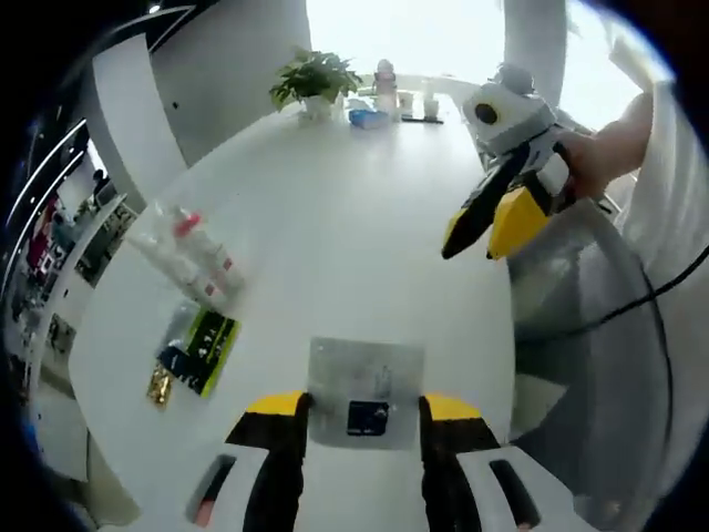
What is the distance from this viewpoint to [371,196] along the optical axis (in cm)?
42.3

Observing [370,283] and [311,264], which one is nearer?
[370,283]

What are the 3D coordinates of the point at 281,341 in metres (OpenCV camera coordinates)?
(-0.103, 0.065, 0.273)

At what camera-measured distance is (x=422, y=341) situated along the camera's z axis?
0.857 feet

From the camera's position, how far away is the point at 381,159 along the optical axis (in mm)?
516

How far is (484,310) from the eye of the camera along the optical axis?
275 mm

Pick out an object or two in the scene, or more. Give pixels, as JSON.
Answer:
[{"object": "potted plant", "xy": [316, 79]}, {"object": "clear bottles", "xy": [186, 256]}]

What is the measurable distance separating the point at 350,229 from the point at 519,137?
28.4cm

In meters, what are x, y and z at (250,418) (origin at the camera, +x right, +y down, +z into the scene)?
(-0.043, 0.048, 0.071)

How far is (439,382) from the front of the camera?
0.233 m

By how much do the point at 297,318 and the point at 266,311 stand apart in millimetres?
49

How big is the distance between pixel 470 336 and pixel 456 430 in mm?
209

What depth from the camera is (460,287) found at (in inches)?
11.68

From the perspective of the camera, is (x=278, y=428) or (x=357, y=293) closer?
(x=278, y=428)

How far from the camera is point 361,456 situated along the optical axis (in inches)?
7.70

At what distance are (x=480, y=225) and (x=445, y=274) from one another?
143 mm

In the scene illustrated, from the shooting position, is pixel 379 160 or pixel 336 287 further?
pixel 379 160

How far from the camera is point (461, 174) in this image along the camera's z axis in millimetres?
461
